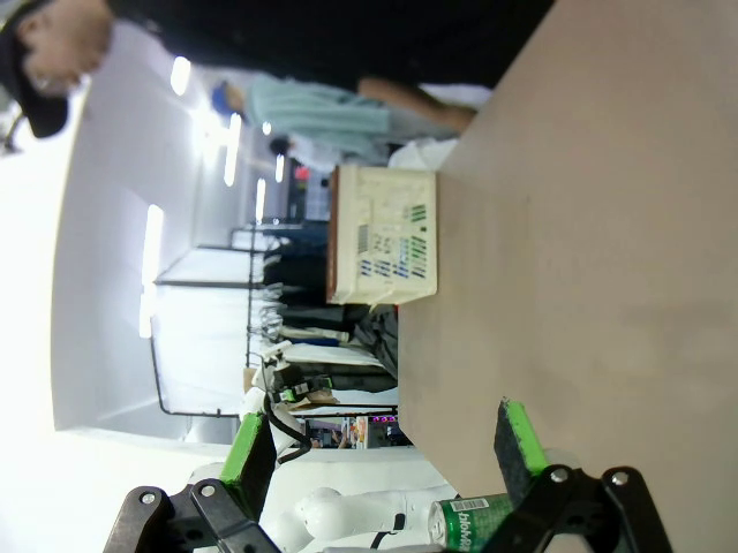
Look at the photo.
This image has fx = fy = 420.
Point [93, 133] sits 221cm from the camera.
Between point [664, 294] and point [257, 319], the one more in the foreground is point [664, 294].
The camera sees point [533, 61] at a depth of 42cm.
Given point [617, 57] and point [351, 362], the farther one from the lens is point [351, 362].
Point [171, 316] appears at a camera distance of 236cm.
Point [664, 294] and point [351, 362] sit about 185cm from each other.
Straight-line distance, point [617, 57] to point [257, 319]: 221cm.
